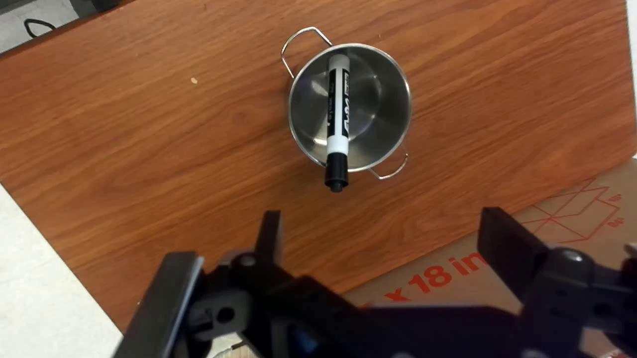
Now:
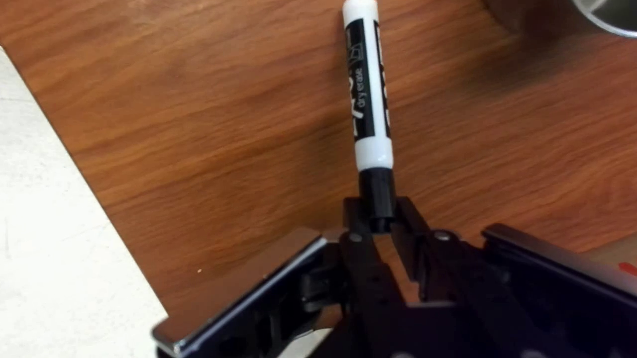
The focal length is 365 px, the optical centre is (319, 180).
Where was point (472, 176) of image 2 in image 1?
[310, 229]
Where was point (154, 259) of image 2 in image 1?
[107, 298]
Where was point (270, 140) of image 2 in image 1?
[175, 220]
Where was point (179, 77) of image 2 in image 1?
[112, 189]
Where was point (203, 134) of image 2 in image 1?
[131, 220]
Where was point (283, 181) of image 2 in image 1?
[187, 243]
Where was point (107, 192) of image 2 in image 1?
[72, 259]
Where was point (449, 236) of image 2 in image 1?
on the gripper
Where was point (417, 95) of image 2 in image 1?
[265, 185]
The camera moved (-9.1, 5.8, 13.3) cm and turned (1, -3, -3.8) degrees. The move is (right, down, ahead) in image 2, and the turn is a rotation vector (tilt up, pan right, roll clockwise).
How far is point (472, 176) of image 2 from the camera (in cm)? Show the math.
Same point in image 1: (310, 229)
Lens distortion: small
With the camera's turn undone = (310, 229) rotated by (-1, 3, 3.8) degrees = (326, 235)
Parallax in x = 326 − 472 = -146 px
Pixels from centre = 326 − 319 = 7 px
Depth = (focal length × move right − pixels from centre × move ahead) / parallax = (365 × (-9.1) − 7 × 13.3) / (-146) = (-3321.5 − 93.1) / (-146) = -3414.6 / (-146) = 23.4 cm
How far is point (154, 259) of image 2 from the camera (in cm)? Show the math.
Same point in image 1: (107, 298)
Lens distortion: small
With the camera's turn undone = (107, 298) rotated by (-1, 3, 3.8) degrees = (123, 288)
Parallax in x = 123 − 154 = -31 px
Pixels from centre = 123 − 319 = -196 px
Depth = (focal length × move right − pixels from centre × move ahead) / parallax = (365 × (-9.1) − (-196) × 13.3) / (-31) = (-3321.5 − (-2606.8)) / (-31) = -714.7 / (-31) = 23.1 cm
